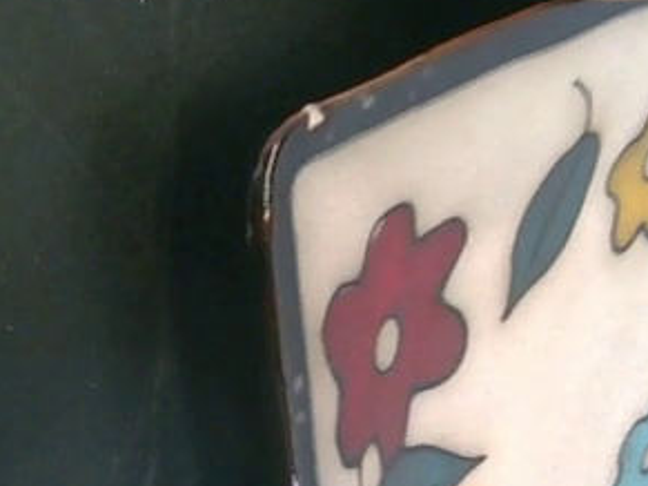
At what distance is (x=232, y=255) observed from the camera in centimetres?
11.7

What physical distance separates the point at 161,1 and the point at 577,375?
0.117 meters

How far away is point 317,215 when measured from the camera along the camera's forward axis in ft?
0.340

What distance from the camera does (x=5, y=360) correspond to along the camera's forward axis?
0.094m

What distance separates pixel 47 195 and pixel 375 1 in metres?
0.057

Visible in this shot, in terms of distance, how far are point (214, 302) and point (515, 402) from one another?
71 mm

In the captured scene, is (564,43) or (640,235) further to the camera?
(640,235)

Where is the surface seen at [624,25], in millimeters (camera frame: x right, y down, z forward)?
(45, -32, 147)

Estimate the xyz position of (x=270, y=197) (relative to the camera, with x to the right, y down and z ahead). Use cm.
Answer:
(-0.6, -0.5, 9.7)

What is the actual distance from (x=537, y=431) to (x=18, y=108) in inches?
4.74

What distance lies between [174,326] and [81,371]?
15 millimetres

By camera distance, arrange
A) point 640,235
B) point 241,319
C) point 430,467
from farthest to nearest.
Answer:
point 640,235, point 430,467, point 241,319

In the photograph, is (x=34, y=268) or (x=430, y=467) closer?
(x=34, y=268)

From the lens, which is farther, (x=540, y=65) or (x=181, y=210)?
(x=540, y=65)

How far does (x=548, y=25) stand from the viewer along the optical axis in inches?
5.09

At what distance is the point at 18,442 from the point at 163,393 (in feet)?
0.071

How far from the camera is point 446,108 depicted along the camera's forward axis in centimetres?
11.7

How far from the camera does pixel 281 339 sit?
10.3 cm

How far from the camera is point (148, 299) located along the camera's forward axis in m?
0.107

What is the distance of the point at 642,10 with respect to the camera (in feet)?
0.488

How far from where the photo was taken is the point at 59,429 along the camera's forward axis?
0.101m

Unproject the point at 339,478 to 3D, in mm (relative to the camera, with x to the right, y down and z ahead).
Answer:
(2, 33, 120)

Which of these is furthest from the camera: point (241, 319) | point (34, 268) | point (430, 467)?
point (430, 467)
